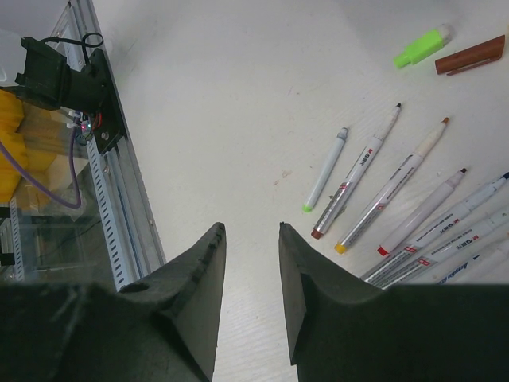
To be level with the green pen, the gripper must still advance 0.15 m.
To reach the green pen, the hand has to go right.
